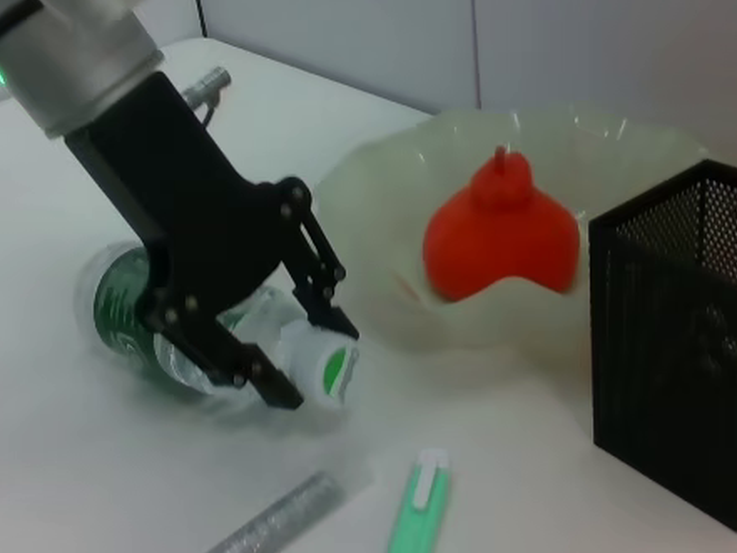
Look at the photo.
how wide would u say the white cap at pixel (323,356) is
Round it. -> 3 centimetres.
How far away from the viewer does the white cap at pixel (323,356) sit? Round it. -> 44 centimetres.
